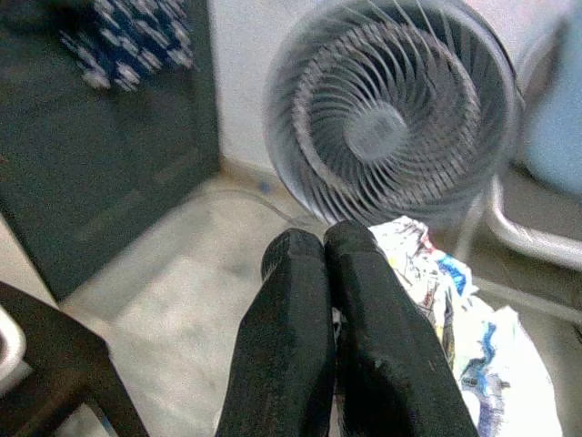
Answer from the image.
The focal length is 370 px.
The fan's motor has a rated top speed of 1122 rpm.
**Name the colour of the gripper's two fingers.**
Black

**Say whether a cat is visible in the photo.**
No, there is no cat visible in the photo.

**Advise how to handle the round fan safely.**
Switch it off and let the blades stop, then move it by its stand or frame, keeping anything from poking through the grille.

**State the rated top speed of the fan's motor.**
The fan's motor has a rated top speed of 1122 rpm.

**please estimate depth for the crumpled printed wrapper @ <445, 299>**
approx. 11.0 cm

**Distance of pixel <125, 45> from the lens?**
approx. 78.7 cm

